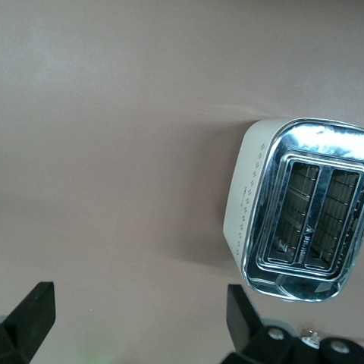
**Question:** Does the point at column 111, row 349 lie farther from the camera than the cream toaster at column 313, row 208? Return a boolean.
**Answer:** True

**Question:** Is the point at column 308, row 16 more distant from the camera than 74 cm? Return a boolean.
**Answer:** False

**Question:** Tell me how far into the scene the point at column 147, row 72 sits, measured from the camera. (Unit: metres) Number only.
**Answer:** 0.523

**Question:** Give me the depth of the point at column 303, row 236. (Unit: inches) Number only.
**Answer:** 16.3

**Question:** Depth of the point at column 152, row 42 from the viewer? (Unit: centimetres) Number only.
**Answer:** 51.4

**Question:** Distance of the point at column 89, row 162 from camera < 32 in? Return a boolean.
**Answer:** True

